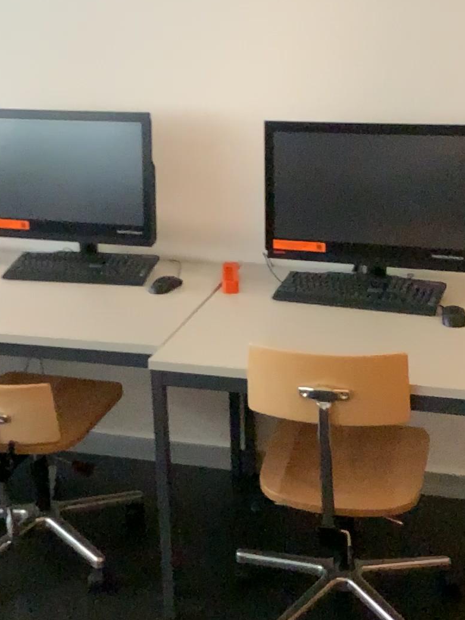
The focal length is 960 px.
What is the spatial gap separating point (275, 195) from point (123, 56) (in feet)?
2.21

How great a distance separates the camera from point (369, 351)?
7.23 ft

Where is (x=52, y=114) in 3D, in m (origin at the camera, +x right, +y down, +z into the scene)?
(-0.56, -0.61, 2.96)

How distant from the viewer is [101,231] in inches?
114

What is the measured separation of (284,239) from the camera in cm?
266

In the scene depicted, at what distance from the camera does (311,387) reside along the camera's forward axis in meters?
2.08

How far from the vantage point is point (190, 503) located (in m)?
2.99

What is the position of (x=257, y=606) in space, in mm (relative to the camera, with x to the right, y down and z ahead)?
(66, 779, 2536)

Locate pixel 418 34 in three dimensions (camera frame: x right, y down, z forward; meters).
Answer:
(0.51, -0.76, 2.61)

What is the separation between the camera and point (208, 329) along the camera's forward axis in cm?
243

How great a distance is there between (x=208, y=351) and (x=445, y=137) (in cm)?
85

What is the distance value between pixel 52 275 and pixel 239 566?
3.37ft

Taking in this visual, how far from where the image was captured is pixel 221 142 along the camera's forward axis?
2.88 metres

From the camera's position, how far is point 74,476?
3139 mm

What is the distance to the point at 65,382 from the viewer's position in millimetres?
2608
